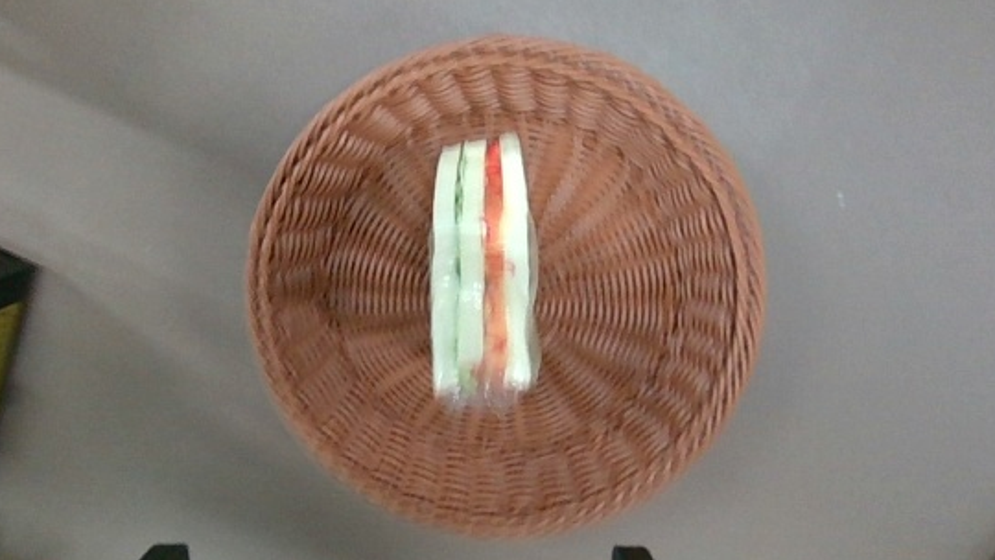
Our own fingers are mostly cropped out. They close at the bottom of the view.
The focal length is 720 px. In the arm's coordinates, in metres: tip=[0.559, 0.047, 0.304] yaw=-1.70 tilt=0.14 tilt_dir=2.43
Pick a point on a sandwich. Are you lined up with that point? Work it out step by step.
Sandwich: at (483, 269)
Going straight down, the gripper lands at: (463, 323)
Gap right in the picture ≈ 0.008 m
Gap up in the picture ≈ 0.022 m
Picture right, in the arm's axes = (cos(yaw), sin(yaw)) = (cos(-1.70), sin(-1.70)) = (-0.129, -0.992)
Picture up, in the arm's axes = (-sin(yaw), cos(yaw)) = (0.992, -0.129)
Move = gap right × picture right + gap up × picture up = 0.008 × (-0.129, -0.992) + 0.022 × (0.992, -0.129) = (0.021, -0.011) m
Target = tip + move = (0.559, 0.047) + (0.021, -0.011) = (0.580, 0.036) m
Length of the move = √(0.021² + (-0.011)²) = 0.024 m
Lined up (within 0.02 m)? 0.024 ≥ 0.02, so no
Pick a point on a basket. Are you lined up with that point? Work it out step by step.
Basket: at (678, 338)
Going straight down, the gripper lands at: (463, 323)
Gap right in the picture ≈ 0.127 m
Gap up in the picture ≈ -0.036 m
Picture right, in the arm's axes = (cos(yaw), sin(yaw)) = (cos(-1.70), sin(-1.70)) = (-0.129, -0.992)
Picture up, in the arm's axes = (-sin(yaw), cos(yaw)) = (0.992, -0.129)
Move = gap right × picture right + gap up × picture up = 0.127 × (-0.129, -0.992) + (-0.036) × (0.992, -0.129) = (-0.052, -0.121) m
Target = tip + move = (0.559, 0.047) + (-0.052, -0.121) = (0.507, -0.074) m
Length of the move = √((-0.052)² + (-0.121)²) = 0.132 m
Lined up (within 0.02 m)? 0.132 ≥ 0.02, so no
